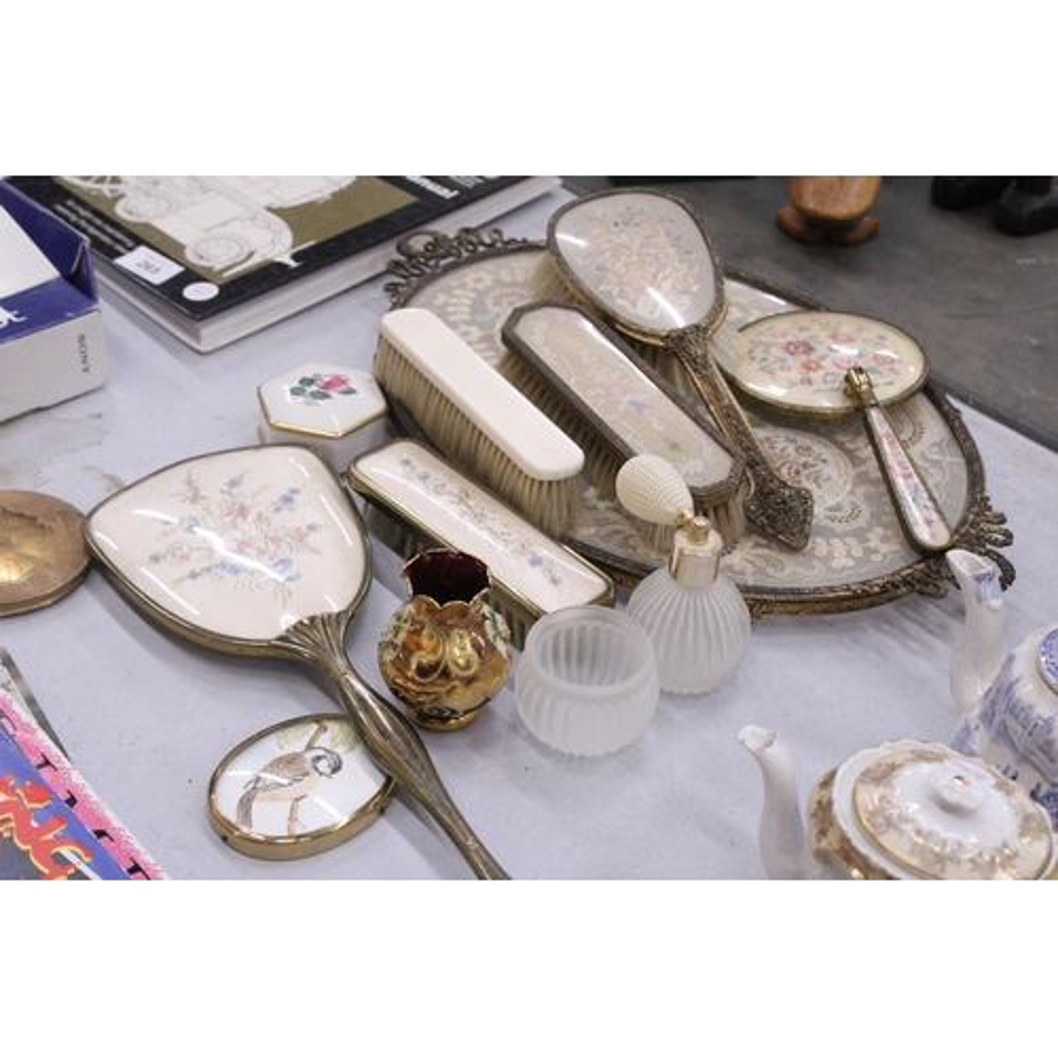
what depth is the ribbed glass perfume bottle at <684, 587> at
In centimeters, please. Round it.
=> 91 centimeters
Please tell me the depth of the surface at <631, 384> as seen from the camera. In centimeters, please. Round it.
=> 100 centimeters
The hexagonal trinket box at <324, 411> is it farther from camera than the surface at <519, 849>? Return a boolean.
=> true
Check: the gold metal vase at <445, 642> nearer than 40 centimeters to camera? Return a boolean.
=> false
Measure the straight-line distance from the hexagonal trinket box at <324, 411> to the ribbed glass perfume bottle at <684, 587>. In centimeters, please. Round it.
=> 23 centimeters
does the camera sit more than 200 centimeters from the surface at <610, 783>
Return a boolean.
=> false
